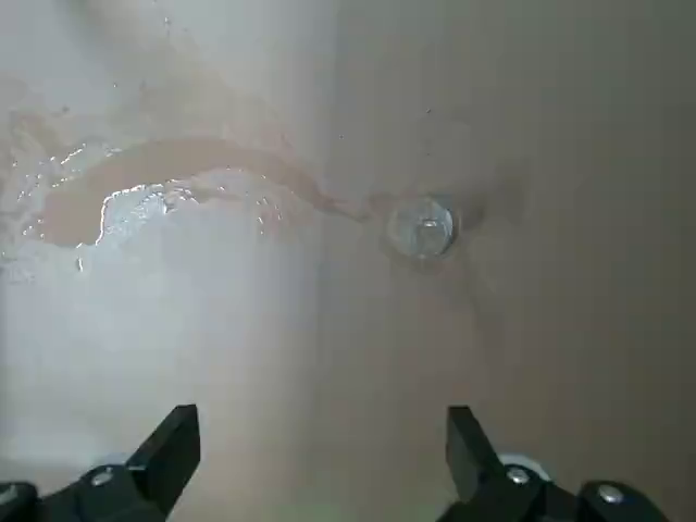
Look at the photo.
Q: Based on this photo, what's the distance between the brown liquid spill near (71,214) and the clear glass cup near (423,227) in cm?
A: Approximately 52.8 cm.
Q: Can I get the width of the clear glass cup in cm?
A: Approximately 9.5 cm.
